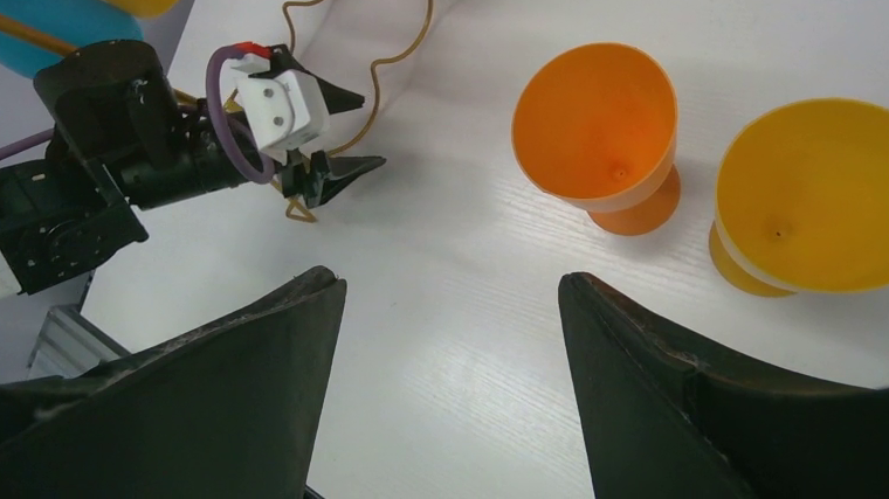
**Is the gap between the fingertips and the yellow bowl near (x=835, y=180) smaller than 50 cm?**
Yes.

